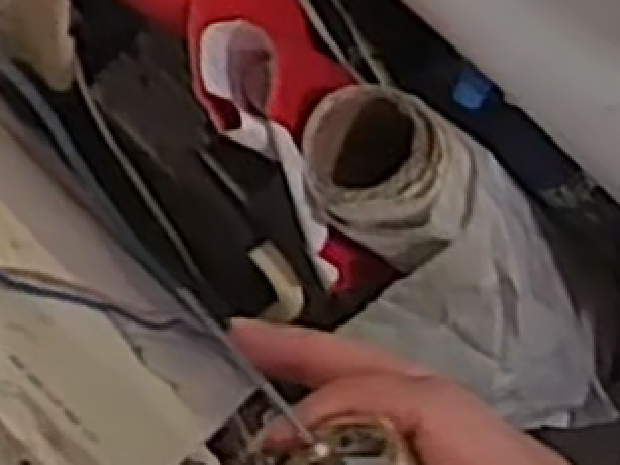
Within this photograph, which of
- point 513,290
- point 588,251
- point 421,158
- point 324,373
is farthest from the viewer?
point 588,251

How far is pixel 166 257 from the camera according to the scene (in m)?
1.19

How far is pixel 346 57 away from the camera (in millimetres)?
1061

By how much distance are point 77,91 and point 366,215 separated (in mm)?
302

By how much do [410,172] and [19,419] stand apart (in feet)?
1.70

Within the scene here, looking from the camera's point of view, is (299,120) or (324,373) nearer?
(324,373)

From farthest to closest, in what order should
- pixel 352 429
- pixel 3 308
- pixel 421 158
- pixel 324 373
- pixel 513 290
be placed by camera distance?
pixel 513 290 → pixel 421 158 → pixel 3 308 → pixel 324 373 → pixel 352 429

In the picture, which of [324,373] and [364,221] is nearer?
[324,373]

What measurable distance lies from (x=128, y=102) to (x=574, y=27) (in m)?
0.38

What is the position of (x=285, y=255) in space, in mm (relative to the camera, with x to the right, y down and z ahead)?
(-18, 18, 1070)

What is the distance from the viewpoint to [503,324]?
3.499ft

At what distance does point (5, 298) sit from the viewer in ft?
1.81

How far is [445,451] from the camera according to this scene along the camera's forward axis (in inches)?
14.78

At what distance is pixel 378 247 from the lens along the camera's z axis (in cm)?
99.1

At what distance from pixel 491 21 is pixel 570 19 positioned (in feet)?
0.18

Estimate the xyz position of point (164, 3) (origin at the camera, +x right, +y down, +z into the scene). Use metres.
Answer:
(-0.096, -0.152, 0.953)

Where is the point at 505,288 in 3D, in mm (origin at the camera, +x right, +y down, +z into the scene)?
(146, 42, 1047)

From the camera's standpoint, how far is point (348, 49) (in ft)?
3.48

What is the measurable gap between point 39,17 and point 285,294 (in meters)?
0.28

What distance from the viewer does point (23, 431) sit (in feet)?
1.49

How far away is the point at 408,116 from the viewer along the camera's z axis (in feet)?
3.12

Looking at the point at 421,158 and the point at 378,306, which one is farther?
the point at 378,306

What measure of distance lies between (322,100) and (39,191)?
0.687 ft
